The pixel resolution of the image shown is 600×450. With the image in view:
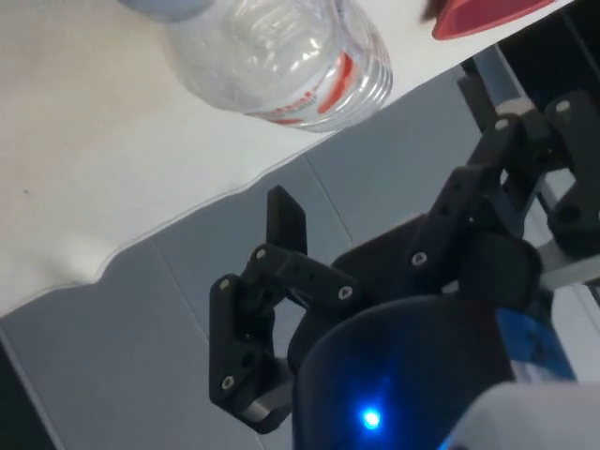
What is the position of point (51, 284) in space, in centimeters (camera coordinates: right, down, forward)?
(-28.4, 5.6, 65.1)

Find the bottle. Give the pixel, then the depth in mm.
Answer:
[280, 56], 187 mm

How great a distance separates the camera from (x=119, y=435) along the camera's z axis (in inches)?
43.07

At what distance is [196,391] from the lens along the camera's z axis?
111.5 cm

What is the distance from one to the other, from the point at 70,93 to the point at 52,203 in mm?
156

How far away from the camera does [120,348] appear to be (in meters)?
1.10

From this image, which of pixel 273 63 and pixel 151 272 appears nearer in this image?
pixel 273 63

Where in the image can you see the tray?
(478,14)

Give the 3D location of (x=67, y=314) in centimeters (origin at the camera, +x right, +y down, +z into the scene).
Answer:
(-44.3, 15.0, 108.9)

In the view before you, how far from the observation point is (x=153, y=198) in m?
0.53

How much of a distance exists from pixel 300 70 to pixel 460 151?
1007 millimetres

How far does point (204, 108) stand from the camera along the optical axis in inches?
14.65

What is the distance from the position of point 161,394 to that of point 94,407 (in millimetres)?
126

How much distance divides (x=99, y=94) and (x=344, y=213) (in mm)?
902

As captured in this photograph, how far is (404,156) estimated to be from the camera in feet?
3.79

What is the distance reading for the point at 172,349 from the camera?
1.11 meters

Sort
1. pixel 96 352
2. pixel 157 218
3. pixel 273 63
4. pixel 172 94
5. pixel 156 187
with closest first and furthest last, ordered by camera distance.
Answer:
pixel 273 63, pixel 172 94, pixel 156 187, pixel 157 218, pixel 96 352

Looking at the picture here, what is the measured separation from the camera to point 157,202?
55.5 centimetres

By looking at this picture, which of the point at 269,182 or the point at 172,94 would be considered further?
the point at 269,182
